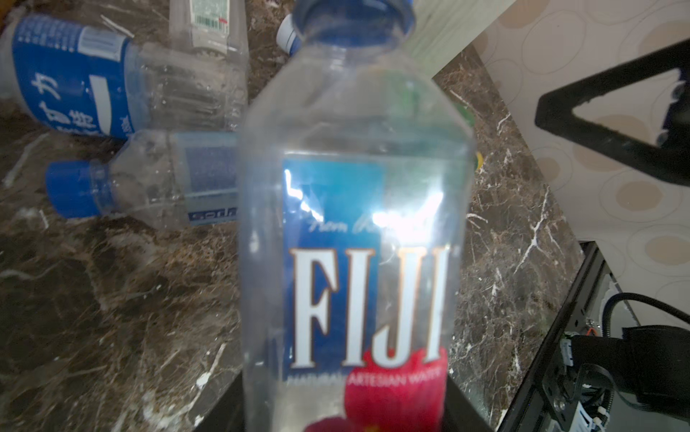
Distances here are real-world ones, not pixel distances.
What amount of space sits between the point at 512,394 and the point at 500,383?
0.080 feet

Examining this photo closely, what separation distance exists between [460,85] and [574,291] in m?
0.417

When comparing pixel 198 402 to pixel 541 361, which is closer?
pixel 198 402

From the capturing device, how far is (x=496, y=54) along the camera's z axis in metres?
0.578

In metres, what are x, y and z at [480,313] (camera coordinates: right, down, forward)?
(0.183, 0.121, 0.319)

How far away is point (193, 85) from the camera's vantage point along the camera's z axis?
0.170 m

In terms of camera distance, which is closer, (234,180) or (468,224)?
(234,180)

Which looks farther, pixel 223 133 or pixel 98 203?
pixel 223 133

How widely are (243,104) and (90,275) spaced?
0.152 meters

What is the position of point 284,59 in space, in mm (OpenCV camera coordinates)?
(-69, -174, 288)

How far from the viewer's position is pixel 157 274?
178mm

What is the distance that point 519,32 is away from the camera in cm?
53.4

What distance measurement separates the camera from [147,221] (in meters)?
0.151

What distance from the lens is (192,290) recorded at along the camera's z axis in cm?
18.5

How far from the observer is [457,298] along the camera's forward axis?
0.307 m

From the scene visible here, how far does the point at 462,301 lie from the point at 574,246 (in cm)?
38.0

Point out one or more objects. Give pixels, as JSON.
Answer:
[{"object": "clear Fiji bottle", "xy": [355, 224]}]

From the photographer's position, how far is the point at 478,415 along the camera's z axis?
0.060 metres
